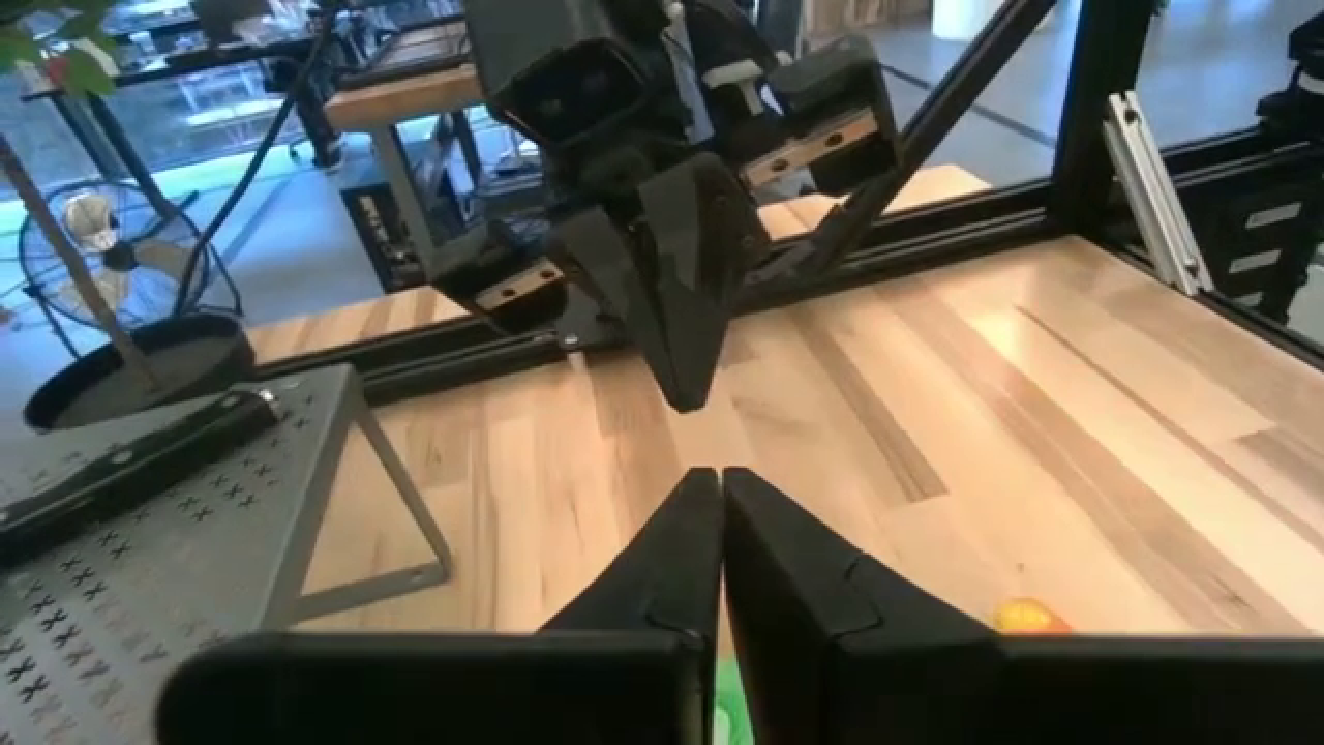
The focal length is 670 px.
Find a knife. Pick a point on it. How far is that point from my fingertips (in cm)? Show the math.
Where the fingertips would meet: pixel (728, 496), depth ≈ 11.0 cm
Knife: pixel (149, 464), depth ≈ 23.6 cm
Ahead = object depth - fingertip depth = 23.6 - 11.0 = 12.6 cm
Right of the fingertips ≈ -19.4 cm
Down from the fingertips ≈ 1.1 cm
Distance = sqrt(ahead^2 + right^2 + down^2) = sqrt(12.6^2 + (-19.4)^2 + 1.1^2) = 23.2 cm
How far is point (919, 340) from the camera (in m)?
0.460
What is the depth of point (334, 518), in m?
0.412
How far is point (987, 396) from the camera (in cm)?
40.3
